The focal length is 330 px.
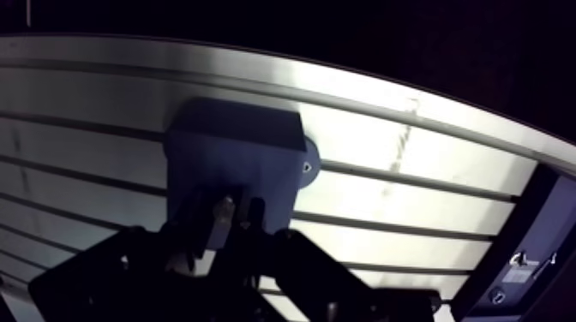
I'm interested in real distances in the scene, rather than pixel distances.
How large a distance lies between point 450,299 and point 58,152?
448mm

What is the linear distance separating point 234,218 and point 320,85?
0.11 metres

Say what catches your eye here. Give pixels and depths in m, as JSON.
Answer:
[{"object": "bolt", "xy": [220, 218], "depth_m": 0.175}, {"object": "block", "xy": [235, 163], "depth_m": 0.174}]

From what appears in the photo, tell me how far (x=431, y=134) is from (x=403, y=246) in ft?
0.37

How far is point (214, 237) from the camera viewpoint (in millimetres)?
187

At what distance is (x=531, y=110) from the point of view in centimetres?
96.4

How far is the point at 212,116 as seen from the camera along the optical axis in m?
0.19

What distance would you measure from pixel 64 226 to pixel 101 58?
0.18 metres

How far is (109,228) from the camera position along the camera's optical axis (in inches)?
11.14

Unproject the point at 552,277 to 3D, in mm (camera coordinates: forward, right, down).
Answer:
(299, 342, 138)

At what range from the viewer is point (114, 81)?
22.0 cm

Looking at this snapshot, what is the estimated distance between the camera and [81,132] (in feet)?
0.78

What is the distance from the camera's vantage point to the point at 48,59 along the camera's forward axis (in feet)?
0.69

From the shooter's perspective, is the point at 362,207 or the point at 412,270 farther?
the point at 412,270

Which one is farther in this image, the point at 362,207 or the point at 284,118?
the point at 362,207

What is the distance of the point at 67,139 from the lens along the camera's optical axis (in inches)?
9.42

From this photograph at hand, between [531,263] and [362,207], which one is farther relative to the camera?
[531,263]

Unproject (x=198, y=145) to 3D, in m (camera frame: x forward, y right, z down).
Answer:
(0.169, -0.045, -0.013)
